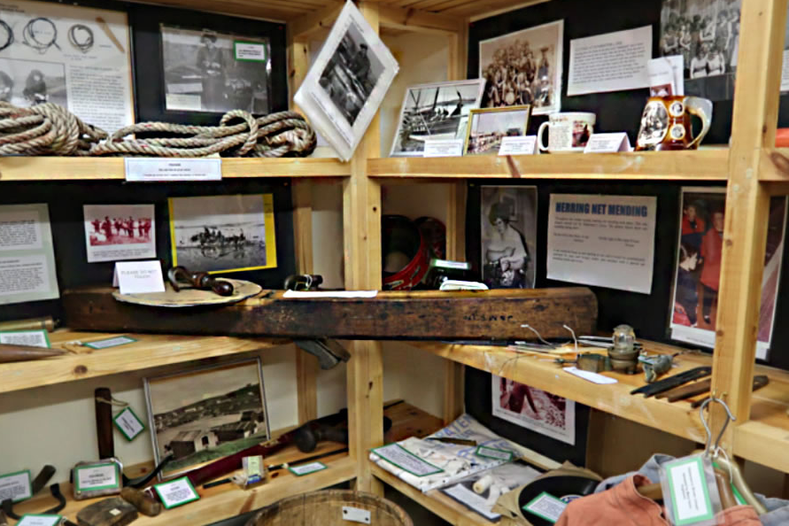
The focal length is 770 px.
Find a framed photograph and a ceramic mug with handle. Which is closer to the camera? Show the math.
Framed photograph: at (346, 81), depth ≈ 171.5 cm
Ceramic mug with handle: at (673, 122), depth ≈ 127.2 cm
Comparison: 127.2 < 171.5
Closer: ceramic mug with handle
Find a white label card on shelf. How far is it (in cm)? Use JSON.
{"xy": [171, 169], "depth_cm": 154.3}
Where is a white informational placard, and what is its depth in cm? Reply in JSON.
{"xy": [1, 255], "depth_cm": 166.9}
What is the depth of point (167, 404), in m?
1.88
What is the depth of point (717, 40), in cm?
144.5
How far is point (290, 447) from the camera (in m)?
2.00
